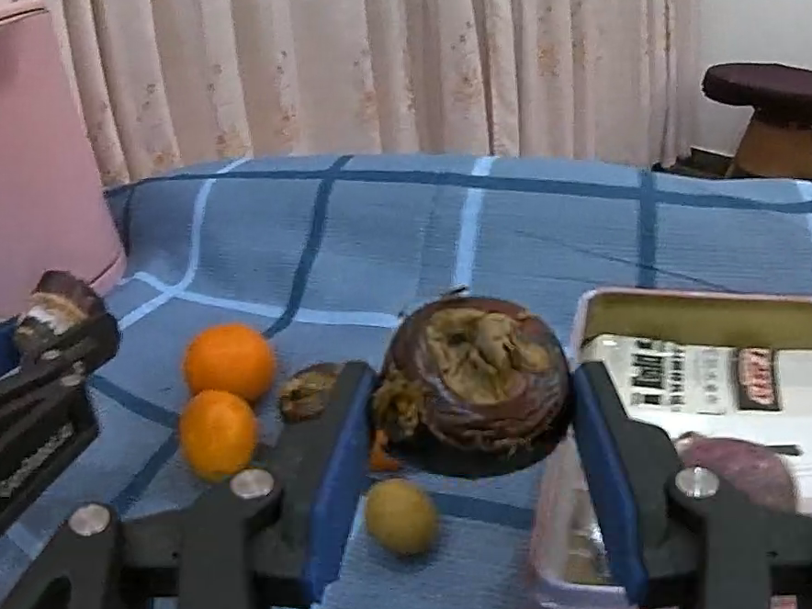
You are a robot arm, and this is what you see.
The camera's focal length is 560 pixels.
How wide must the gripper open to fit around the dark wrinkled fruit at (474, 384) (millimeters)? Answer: 38 mm
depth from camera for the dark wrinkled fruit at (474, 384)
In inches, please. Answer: 4.2 in
